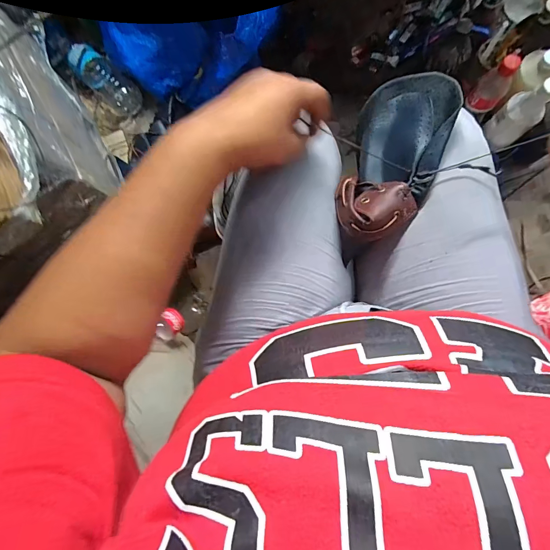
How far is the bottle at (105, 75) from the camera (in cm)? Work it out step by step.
Edges: (69, 49), (141, 110)
Actual size across the view ≈ 23.0 cm
Size in pixels = √((141 - 69)² + (110 - 49)²) = 94 px
Focal length ≈ 340 px
Distance from the camera = focal length · actual size / size in pixels = 340 · 23.0 / 94 = 83.2 cm
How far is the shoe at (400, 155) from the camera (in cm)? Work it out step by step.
Edges: (426, 72), (361, 240)
Actual size across the view ≈ 17.7 cm
Size in pixels = √((426 - 361)² + (240 - 72)²) = 180 px
Distance from the camera = focal length · actual size / size in pixels = 340 · 17.7 / 180 = 33.4 cm
